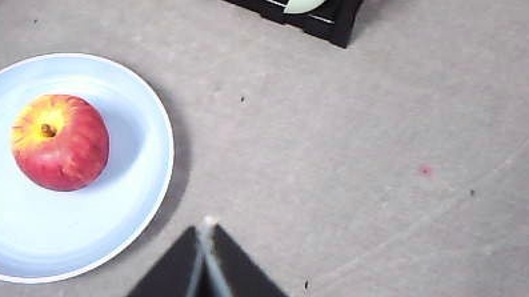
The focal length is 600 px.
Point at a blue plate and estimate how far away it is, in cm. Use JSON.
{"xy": [19, 232], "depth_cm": 47.1}
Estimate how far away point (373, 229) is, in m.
0.46
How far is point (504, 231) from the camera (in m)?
0.45
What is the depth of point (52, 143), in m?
0.43
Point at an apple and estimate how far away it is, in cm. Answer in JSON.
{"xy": [60, 139], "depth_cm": 43.4}
